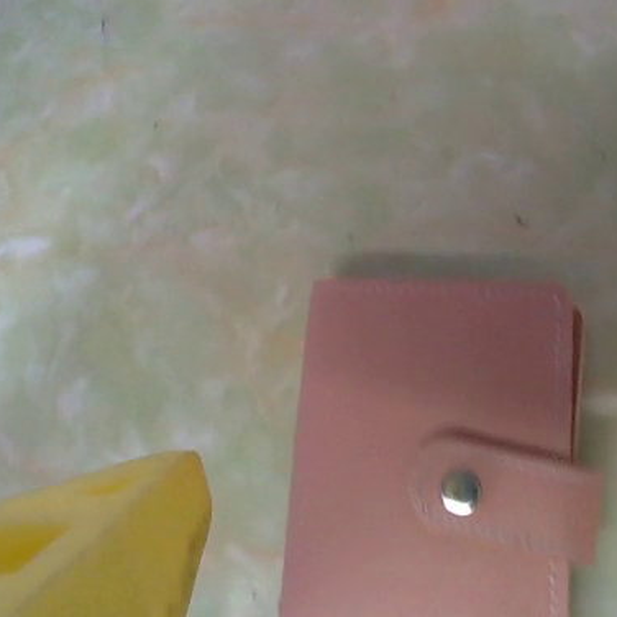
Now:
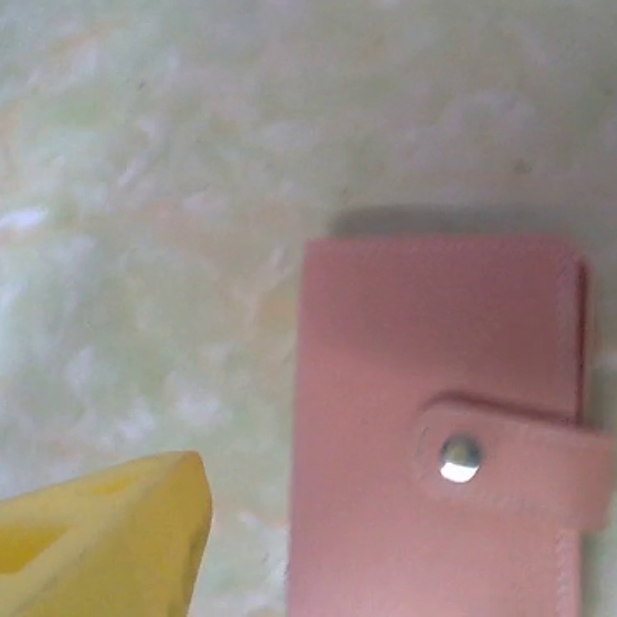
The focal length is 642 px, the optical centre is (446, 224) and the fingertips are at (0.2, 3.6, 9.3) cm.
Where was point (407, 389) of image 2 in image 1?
[409, 424]
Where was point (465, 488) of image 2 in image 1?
[461, 520]
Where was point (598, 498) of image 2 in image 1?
[588, 531]
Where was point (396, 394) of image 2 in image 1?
[398, 428]
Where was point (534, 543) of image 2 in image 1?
[527, 575]
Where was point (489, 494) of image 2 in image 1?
[486, 527]
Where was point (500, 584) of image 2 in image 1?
[494, 614]
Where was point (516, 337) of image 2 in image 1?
[514, 377]
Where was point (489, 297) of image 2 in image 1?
[490, 339]
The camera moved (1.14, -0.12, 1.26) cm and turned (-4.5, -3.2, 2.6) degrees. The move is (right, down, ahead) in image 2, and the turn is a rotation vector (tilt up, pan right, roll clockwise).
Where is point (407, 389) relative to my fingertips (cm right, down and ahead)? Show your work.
Match in image 1: (409, 424)
Lens distortion: small
With the camera's turn undone = (409, 424) rotated by (4.5, 3.2, -2.6) degrees = (453, 370)
Shift in x = 453 - 407 = 46 px
Pixels from centre = 453 - 446 = 7 px
Depth = (focal length × move right - pixels from centre × move ahead) / shift = (642 × 1.14 - 7 × 1.26) / 46 = (731.88 - 8.82) / 46 = 723.06 / 46 = 15.7 cm
Right of the camera = (x - centre x) × depth / focal length = (407 - 446) × 15.7 / 642 = -1.0 cm
Down from the camera = (y - centre y) × depth / focal length = (389 - 224) × 15.7 / 642 = 4.0 cm
From the fingertips = (right, down, depth) - fingertips = (-1.0, 4.0, 15.7) - (0.2, 3.6, 9.3) = (-1.2, 0.4, 6.4) cm
Between the fingers? no
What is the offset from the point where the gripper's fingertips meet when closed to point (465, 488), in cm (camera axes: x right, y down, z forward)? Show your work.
Match in image 1: (461, 520)
Lens distortion: small
With the camera's turn undone = (461, 520) rotated by (4.5, 3.2, -2.6) degrees = (508, 460)
Shift in x = 508 - 465 = 43 px
Pixels from centre = 508 - 446 = 62 px
Depth = (focal length × move right - pixels from centre × move ahead) / shift = (642 × 1.14 - 62 × 1.26) / 43 = (731.88 - 78.12) / 43 = 653.76 / 43 = 15.2 cm
Right of the camera = (x - centre x) × depth / focal length = (465 - 446) × 15.2 / 642 = 0.4 cm
Down from the camera = (y - centre y) × depth / focal length = (488 - 224) × 15.2 / 642 = 6.3 cm
From the fingertips = (right, down, depth) - fingertips = (0.4, 6.3, 15.2) - (0.2, 3.6, 9.3) = (0.2, 2.7, 5.9) cm
Between the fingers? no
